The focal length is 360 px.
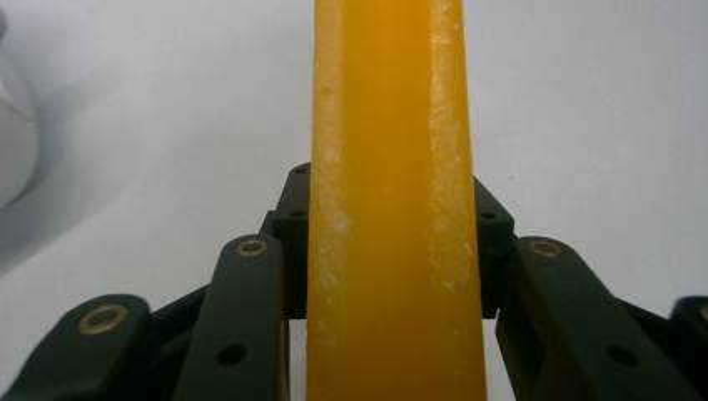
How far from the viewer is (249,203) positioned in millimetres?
179

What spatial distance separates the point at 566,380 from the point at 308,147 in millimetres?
155

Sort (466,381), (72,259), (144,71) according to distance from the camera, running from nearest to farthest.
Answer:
1. (466,381)
2. (72,259)
3. (144,71)

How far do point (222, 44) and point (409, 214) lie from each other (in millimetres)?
177

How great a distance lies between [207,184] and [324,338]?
134mm

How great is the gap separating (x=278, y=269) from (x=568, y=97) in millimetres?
208

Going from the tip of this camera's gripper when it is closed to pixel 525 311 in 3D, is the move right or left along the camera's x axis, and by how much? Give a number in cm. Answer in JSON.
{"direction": "right", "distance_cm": 3.0}

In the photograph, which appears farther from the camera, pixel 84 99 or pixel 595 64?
pixel 595 64

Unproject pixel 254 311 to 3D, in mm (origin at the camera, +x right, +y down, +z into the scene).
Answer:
(-17, 19, 61)

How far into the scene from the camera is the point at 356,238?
0.236 ft

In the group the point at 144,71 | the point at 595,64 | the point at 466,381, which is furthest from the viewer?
the point at 595,64

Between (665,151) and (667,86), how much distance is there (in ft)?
0.143

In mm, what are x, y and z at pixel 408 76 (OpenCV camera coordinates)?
(12, -27, 79)

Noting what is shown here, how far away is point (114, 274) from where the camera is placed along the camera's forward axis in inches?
6.52

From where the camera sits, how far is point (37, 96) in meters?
0.184

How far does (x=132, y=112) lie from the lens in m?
0.186

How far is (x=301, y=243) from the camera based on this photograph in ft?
0.283

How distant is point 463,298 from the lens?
7.0 cm

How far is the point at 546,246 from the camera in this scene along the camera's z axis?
80 mm

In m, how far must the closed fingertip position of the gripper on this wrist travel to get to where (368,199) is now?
0.035

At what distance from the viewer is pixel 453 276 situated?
71mm

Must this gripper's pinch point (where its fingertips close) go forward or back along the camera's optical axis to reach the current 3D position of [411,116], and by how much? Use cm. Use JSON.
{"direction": "back", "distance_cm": 3.1}

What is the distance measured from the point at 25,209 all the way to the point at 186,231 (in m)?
0.075

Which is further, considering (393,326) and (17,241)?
(17,241)

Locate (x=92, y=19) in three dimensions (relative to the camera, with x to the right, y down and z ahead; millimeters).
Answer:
(-144, -100, 197)

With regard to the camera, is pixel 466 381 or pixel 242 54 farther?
pixel 242 54

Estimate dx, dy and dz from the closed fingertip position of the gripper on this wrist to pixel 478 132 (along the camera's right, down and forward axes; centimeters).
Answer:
(6.3, -3.3, 9.1)
